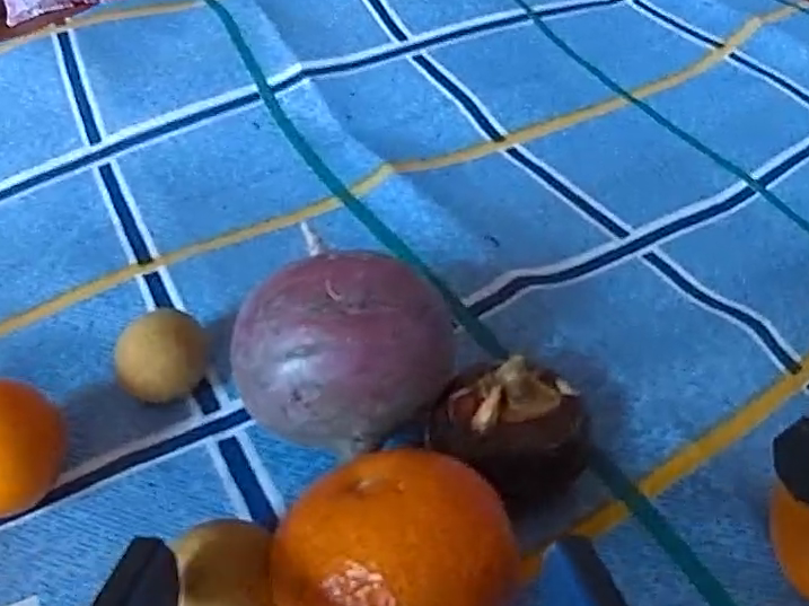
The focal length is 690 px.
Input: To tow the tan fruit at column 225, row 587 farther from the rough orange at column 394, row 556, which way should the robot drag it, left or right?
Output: Left
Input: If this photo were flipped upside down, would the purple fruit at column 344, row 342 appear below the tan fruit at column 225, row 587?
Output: Yes
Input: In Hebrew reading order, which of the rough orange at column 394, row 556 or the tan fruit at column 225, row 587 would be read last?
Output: The tan fruit
